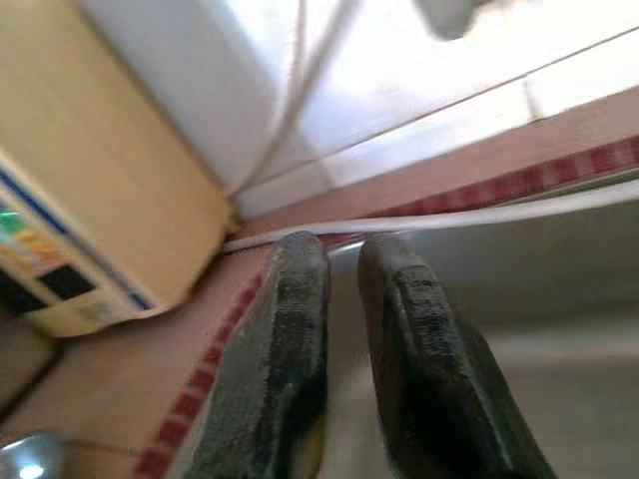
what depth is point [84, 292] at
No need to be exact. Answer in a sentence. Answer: In this image, the depth of point [84, 292] is roughly 14 in.
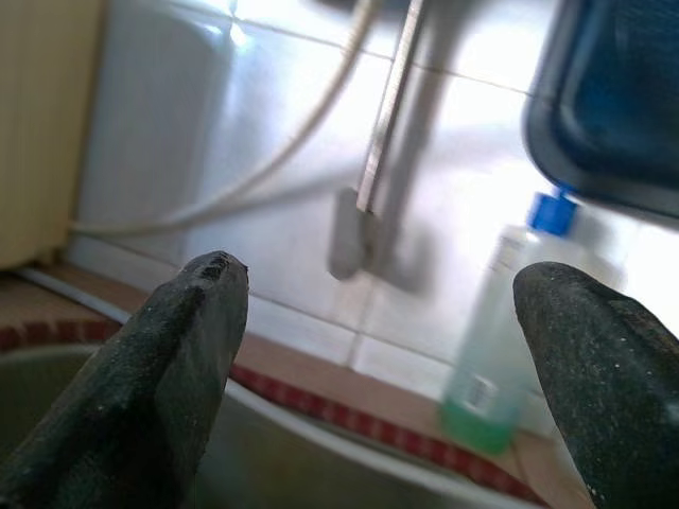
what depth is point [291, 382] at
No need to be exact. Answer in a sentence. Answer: In this image, the depth of point [291, 382] is roughly 14 in.
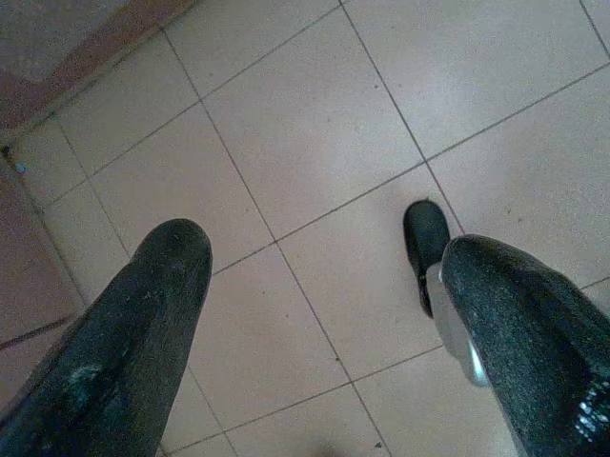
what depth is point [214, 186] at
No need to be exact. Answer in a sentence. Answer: In this image, the depth of point [214, 186] is roughly 29 in.
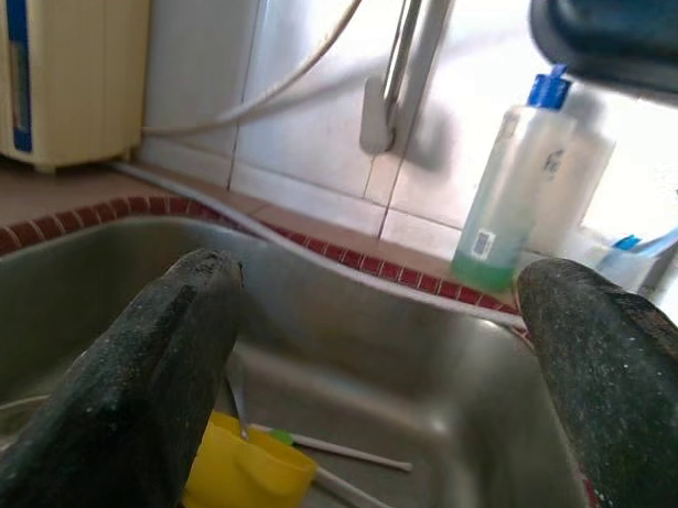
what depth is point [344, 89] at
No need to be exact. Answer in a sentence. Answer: In this image, the depth of point [344, 89] is roughly 18 in.
